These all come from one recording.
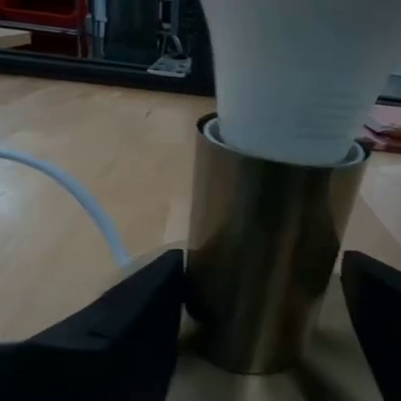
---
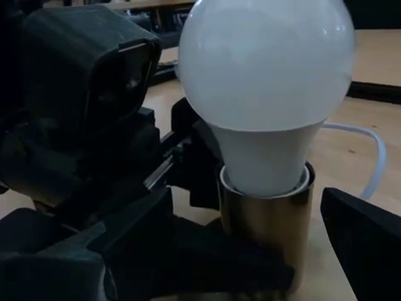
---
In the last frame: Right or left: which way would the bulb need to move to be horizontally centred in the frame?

Left.

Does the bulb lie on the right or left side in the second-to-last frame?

Right.

